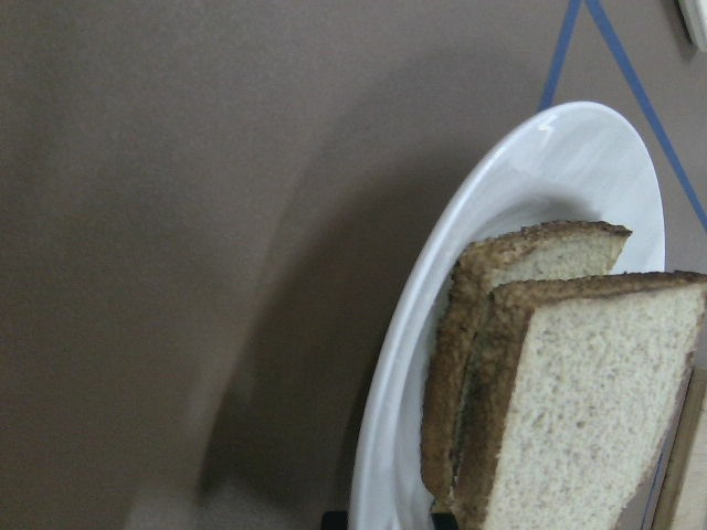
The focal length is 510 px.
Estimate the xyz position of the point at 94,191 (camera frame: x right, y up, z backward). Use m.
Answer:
(-0.051, 0.015, -0.102)

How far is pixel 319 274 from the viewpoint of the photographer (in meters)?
0.14

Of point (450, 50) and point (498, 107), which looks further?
point (498, 107)

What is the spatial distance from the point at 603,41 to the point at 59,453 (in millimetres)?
268

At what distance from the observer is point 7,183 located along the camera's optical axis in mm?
91

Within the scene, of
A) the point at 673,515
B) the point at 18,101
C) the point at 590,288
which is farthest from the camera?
the point at 673,515

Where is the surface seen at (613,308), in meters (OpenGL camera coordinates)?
(0.082, -0.013, -0.163)

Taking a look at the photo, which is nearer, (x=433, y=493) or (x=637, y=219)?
(x=433, y=493)

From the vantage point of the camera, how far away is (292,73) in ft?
0.42

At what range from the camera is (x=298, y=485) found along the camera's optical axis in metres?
0.15

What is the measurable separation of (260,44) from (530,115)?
5.05 inches

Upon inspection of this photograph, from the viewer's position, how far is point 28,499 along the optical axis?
0.336 feet

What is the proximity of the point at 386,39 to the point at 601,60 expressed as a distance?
0.15 metres

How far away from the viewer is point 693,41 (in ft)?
1.08

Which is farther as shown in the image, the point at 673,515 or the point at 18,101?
the point at 673,515

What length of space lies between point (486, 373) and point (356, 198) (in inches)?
2.58

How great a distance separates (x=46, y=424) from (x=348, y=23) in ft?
0.39

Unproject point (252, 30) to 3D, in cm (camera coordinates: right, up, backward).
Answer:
(-2.3, 5.5, -11.9)

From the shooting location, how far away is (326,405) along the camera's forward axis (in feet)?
0.51

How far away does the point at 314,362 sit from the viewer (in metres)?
0.15

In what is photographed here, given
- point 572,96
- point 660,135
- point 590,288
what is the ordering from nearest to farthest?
point 590,288, point 572,96, point 660,135

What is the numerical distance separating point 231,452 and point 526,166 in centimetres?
12.1

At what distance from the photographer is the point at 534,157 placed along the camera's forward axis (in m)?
0.16
